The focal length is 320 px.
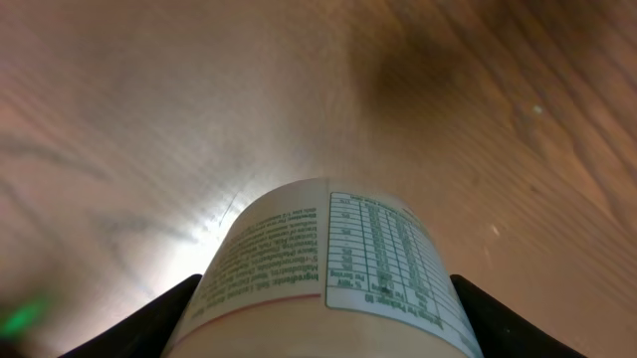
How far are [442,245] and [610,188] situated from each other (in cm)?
11.1

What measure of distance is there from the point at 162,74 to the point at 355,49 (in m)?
0.115

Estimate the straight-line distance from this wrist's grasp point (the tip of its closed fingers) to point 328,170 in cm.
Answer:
11.9

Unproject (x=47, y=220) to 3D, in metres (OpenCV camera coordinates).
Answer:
(-0.192, 0.029, 0.224)

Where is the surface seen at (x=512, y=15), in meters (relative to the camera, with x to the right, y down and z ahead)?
(0.106, -0.091, 0.177)

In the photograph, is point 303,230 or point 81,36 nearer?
point 303,230

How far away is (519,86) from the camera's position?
7.40 inches

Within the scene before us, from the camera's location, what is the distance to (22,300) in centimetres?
24.7

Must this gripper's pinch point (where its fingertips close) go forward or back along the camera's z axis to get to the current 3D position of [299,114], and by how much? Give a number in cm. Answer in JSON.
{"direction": "forward", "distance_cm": 10.2}

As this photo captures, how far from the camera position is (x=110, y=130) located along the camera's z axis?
0.667 ft

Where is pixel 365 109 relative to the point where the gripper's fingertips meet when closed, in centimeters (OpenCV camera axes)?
(2.8, -7.6, 10.0)

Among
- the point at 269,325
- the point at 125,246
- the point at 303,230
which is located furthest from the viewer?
the point at 125,246

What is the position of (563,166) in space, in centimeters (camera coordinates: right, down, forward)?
(15.3, -0.8, 20.2)

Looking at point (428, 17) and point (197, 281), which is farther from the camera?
point (428, 17)

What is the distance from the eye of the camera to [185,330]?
65 millimetres

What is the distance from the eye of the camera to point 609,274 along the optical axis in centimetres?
22.5

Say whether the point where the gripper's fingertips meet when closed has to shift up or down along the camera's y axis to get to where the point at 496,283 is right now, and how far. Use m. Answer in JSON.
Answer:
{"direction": "down", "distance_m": 0.041}

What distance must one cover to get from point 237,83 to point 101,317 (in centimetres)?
21.4

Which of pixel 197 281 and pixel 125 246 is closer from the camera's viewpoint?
pixel 197 281

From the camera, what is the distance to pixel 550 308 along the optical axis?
9.25 inches

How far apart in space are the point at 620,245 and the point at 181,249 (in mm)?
303

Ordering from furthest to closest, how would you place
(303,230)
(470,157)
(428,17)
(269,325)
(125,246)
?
(125,246), (470,157), (428,17), (303,230), (269,325)

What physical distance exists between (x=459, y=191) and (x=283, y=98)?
0.415 feet

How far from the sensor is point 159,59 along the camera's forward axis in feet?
0.621

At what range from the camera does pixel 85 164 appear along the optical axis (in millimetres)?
211

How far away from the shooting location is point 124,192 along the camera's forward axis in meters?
0.216

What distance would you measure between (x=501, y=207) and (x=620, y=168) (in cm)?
7.5
